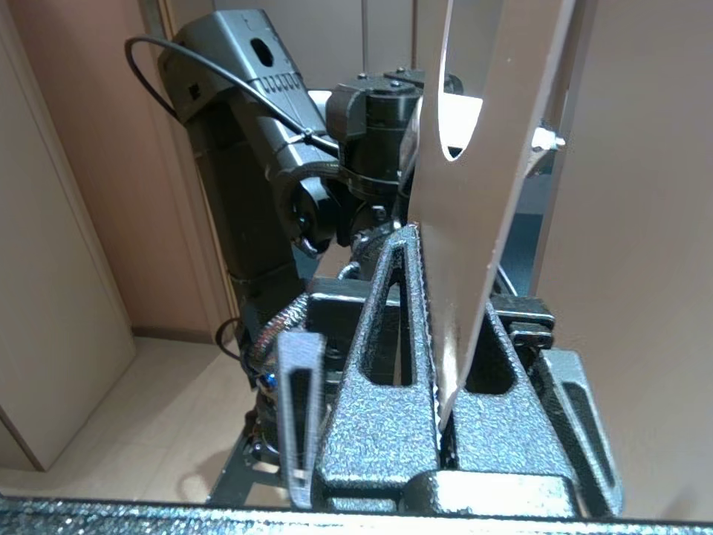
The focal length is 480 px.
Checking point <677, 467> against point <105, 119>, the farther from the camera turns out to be point <105, 119>.
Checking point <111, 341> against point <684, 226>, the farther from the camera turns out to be point <111, 341>.
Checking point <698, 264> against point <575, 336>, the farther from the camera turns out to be point <575, 336>.
